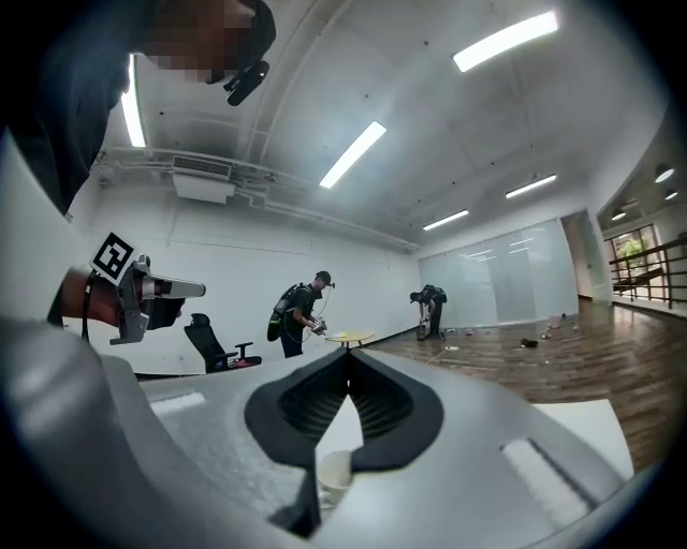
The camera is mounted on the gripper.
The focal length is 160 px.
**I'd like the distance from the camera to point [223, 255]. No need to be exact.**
218cm

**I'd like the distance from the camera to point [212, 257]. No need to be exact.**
206cm

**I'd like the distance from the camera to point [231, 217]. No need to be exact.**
232cm

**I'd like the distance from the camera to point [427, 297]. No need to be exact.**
369cm

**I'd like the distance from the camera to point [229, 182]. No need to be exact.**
186cm

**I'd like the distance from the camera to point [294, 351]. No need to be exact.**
176cm

